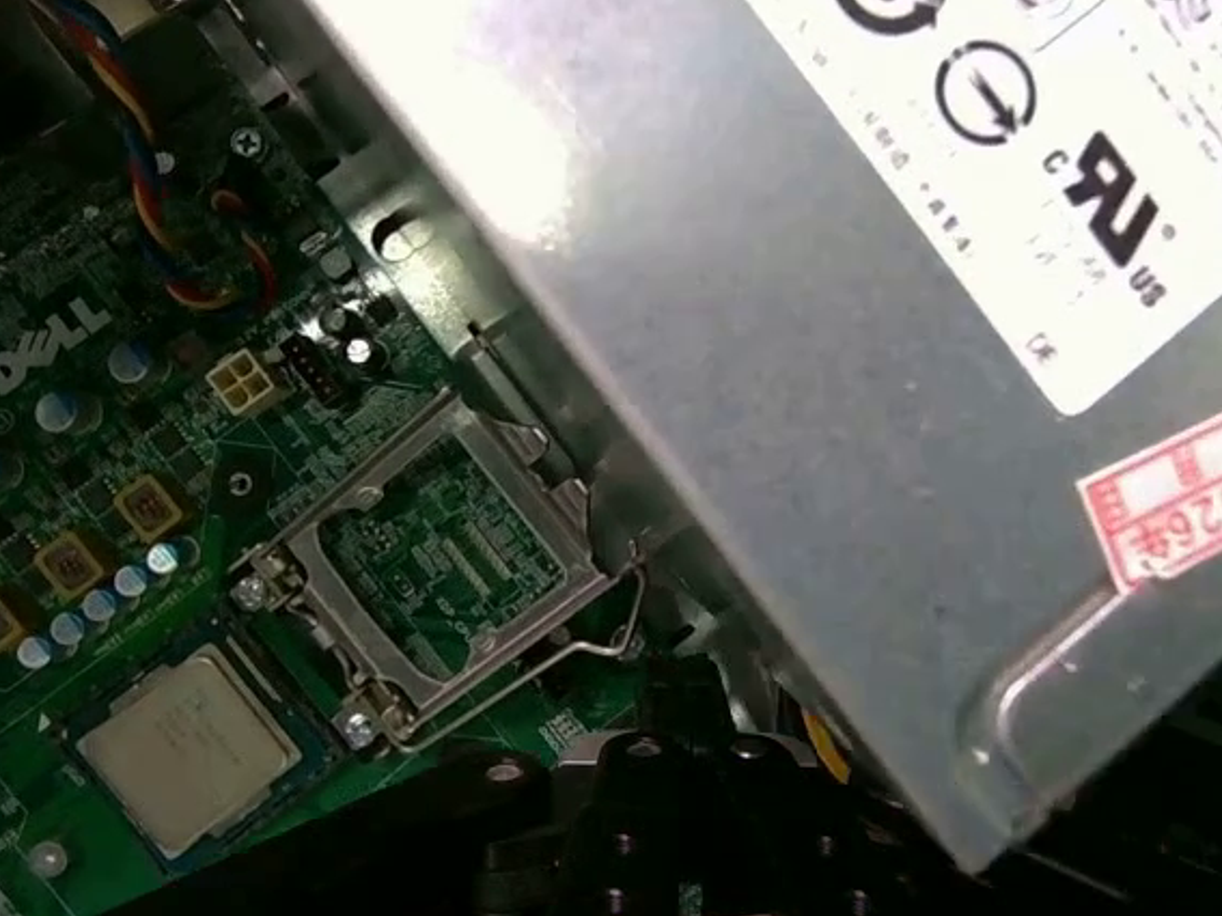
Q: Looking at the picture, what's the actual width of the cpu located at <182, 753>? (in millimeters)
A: Around 33 millimeters
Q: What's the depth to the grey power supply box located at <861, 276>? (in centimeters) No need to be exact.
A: Around 4 centimeters
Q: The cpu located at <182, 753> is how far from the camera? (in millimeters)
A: Around 169 millimeters
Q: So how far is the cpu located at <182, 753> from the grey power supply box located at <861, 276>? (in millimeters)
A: Around 177 millimeters
